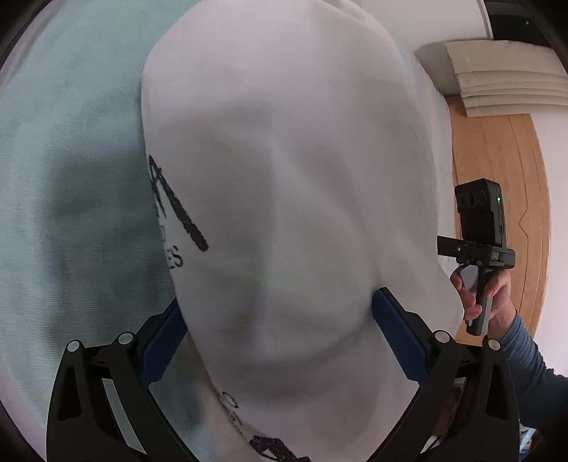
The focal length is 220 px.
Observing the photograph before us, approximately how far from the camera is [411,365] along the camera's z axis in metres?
0.06

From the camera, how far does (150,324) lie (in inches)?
2.85

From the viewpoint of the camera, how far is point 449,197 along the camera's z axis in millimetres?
692

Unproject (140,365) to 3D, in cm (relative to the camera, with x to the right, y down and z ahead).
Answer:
(-4.8, 4.4, 5.2)

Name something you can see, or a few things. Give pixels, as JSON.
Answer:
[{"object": "bed", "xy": [71, 178]}]

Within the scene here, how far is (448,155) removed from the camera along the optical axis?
27.98 inches

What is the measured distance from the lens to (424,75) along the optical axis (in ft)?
1.77

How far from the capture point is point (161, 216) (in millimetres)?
77

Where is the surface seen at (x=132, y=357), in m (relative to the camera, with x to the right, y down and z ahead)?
(-0.053, 0.044, 0.055)

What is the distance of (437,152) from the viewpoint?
0.59 meters

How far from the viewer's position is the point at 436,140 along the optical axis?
1.934 feet
